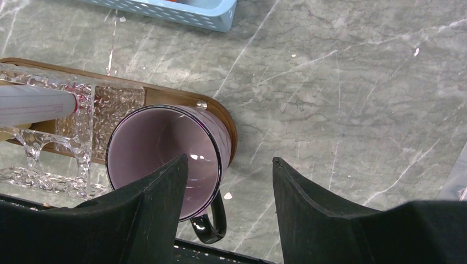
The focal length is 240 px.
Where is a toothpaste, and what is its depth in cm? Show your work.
Pixel: (31, 104)
Edges: (39, 87), (39, 121)
Apparent span = 121 - 87 = 34 px
Actual span ~ 2.9 cm
Depth = focal length * actual span / apparent span = 240 * 2.9 / 34 = 20.5 cm
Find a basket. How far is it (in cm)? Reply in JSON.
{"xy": [206, 14], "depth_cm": 18.7}
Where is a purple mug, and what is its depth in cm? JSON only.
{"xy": [164, 131], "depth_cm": 23.6}
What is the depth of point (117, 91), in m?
0.258
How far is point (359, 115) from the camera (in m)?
0.267
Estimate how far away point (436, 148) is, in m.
0.264
